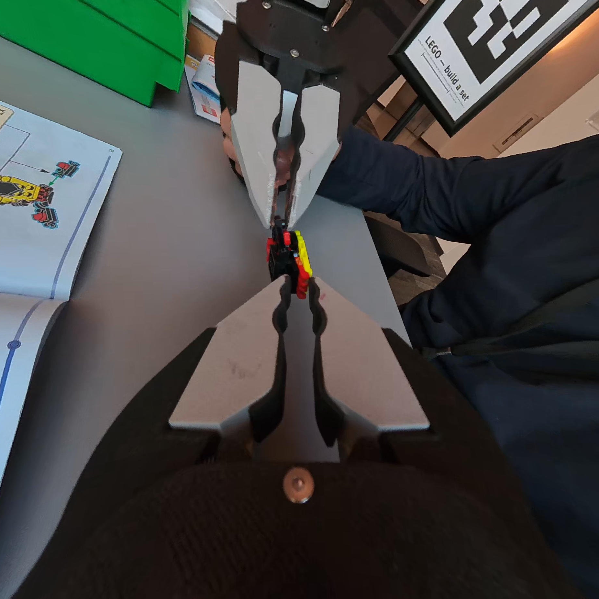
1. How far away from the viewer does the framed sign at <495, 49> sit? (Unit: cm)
around 52.8 cm
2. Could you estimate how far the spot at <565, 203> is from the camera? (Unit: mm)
around 274 mm
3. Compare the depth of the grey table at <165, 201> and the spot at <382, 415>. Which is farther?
the grey table at <165, 201>
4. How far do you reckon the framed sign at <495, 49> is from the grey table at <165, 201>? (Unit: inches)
around 28.8 in
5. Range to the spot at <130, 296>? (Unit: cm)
around 14.8 cm
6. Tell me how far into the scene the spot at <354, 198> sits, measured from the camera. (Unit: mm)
around 359 mm
